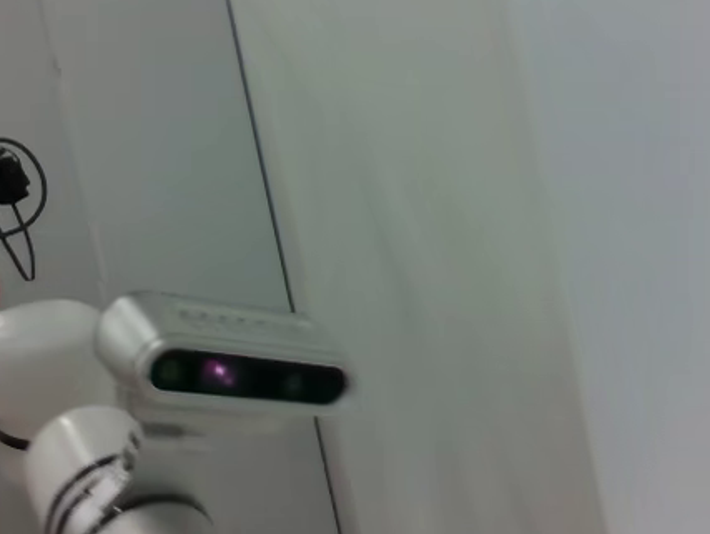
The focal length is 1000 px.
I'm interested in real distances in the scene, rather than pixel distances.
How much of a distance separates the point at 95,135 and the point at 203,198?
22.2cm

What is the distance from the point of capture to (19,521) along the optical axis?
1.748 metres

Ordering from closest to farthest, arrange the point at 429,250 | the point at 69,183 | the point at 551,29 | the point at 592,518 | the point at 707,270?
the point at 707,270
the point at 551,29
the point at 592,518
the point at 429,250
the point at 69,183

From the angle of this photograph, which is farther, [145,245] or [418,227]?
[145,245]

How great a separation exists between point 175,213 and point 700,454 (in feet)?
4.210

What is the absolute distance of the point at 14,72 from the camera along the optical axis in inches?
71.28

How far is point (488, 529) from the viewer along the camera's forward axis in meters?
1.313

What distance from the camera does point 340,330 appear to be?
1.691 meters

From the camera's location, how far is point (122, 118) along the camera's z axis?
1.831 m

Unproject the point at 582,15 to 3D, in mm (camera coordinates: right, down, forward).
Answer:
(168, -186, 743)

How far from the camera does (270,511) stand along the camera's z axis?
1856 millimetres

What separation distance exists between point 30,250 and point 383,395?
68.8 centimetres

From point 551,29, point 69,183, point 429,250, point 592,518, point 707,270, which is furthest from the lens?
point 69,183

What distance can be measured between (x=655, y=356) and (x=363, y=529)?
1.131 meters

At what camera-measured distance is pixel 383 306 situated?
1.504 metres

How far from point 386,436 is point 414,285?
30.8 centimetres

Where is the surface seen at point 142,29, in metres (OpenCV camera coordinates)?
(-0.391, -0.438, 1.858)

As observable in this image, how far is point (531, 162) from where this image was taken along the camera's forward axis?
42.46 inches

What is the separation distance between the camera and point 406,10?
1.291 metres

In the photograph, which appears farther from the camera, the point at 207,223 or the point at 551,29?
the point at 207,223

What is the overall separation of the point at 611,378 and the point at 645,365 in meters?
0.051

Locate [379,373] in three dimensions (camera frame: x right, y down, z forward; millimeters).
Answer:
(39, 165, 1560)

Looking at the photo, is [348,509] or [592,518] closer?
[592,518]
